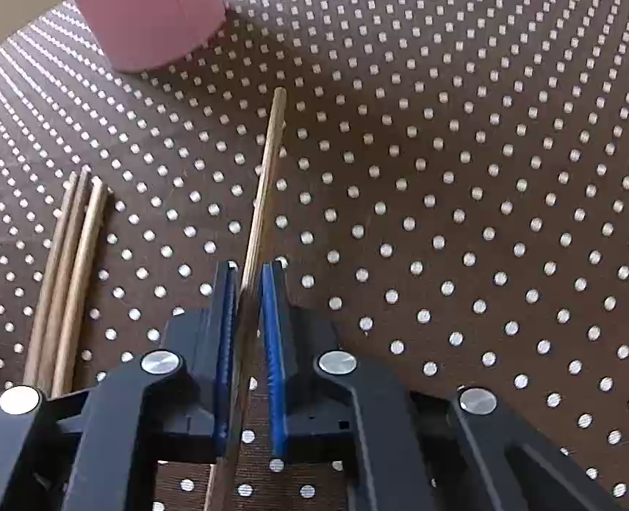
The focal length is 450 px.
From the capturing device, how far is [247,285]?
13.2 centimetres

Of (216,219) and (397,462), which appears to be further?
(216,219)

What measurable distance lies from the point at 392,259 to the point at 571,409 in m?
0.08

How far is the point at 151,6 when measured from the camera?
197 mm

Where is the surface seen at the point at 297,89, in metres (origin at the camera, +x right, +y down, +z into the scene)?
(-0.007, -0.075, 0.195)

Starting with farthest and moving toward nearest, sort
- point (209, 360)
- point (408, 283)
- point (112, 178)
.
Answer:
1. point (112, 178)
2. point (408, 283)
3. point (209, 360)

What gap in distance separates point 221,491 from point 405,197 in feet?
0.37

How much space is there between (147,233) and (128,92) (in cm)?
10.0

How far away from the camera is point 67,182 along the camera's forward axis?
0.633ft

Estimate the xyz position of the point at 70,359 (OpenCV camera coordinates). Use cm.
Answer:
(-8.4, 4.1, 14.2)

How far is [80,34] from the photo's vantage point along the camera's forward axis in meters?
0.27

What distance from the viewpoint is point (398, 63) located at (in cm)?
19.2

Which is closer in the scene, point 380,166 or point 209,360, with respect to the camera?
point 209,360

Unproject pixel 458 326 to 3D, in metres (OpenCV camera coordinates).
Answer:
(0.044, 0.023, 0.131)

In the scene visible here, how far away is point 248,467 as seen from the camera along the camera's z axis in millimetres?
121

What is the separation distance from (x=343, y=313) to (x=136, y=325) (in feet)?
0.23

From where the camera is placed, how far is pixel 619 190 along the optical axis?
0.456ft

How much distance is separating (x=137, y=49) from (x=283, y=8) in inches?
3.49

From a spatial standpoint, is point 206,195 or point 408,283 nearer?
point 408,283

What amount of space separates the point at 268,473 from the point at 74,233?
0.13m

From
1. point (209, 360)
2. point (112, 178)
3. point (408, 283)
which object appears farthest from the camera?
point (112, 178)

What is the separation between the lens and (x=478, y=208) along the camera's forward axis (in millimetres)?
149

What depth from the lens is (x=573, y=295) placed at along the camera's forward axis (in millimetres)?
127
